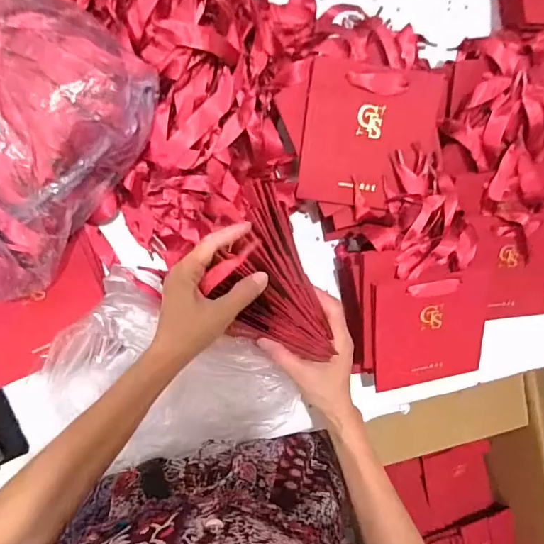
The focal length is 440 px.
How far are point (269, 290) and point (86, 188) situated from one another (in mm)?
224

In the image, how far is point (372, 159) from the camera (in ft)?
1.694

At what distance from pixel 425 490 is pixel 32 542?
86.1cm

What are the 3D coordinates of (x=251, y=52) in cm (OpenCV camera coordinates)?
(-2.1, -23.3, 53.6)

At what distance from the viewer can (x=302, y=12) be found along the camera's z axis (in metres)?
0.589

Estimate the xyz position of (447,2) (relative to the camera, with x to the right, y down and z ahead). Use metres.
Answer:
(0.233, -0.340, 0.637)

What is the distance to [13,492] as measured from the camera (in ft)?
1.049

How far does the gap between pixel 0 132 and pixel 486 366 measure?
24.38 inches

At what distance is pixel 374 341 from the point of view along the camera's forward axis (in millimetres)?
496

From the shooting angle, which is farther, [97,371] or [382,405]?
[382,405]

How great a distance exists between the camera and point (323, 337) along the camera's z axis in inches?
16.58

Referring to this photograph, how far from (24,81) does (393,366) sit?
0.453 meters

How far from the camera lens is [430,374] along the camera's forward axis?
521mm

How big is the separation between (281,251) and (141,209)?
0.669 ft

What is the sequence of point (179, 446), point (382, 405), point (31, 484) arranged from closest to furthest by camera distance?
point (31, 484) → point (179, 446) → point (382, 405)

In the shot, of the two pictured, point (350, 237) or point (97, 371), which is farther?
point (350, 237)

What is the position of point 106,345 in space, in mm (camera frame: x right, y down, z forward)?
(-178, 84, 472)

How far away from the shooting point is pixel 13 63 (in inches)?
15.98

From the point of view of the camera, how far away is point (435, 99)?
1.631 feet

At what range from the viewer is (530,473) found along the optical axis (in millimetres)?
812

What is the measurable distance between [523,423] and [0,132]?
3.041 ft

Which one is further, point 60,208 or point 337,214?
point 337,214

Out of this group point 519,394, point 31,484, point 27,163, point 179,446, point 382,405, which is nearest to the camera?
point 31,484
